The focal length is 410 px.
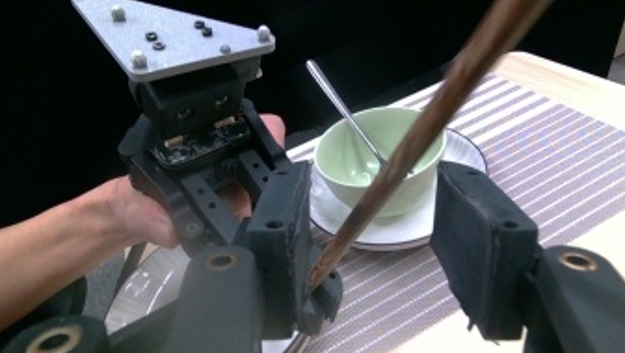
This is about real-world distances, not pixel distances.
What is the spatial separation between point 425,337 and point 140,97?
0.246 meters

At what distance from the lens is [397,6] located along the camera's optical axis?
50.54 inches

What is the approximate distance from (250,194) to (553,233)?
26.5 centimetres

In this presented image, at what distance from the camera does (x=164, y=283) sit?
373 millimetres

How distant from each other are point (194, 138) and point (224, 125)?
0.016 metres

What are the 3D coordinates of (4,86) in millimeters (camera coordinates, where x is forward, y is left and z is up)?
(1024, 750, 221)

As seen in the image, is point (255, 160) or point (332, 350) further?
point (332, 350)

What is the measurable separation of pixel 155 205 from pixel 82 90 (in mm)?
1072

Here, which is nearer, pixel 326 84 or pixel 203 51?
pixel 203 51

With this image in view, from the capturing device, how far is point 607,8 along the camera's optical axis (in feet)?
3.807

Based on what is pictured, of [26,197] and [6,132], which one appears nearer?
[6,132]

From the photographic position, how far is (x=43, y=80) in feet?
3.448

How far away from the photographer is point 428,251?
35.0 cm

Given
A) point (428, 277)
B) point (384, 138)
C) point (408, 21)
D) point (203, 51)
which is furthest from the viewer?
point (408, 21)

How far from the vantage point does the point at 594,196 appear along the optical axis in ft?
1.132

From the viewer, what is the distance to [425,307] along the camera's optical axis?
1.019ft

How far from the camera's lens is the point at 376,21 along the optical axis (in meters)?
1.287

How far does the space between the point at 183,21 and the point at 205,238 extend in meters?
0.096

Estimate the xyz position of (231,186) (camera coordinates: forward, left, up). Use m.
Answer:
(0.230, 0.045, -0.006)

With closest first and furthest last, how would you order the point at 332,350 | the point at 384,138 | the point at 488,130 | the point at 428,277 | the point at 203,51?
the point at 203,51
the point at 332,350
the point at 428,277
the point at 384,138
the point at 488,130

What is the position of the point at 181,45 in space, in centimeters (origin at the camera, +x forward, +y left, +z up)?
(16.4, 5.2, 5.3)

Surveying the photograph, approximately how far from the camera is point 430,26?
137.5 centimetres

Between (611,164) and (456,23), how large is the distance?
119.2 cm
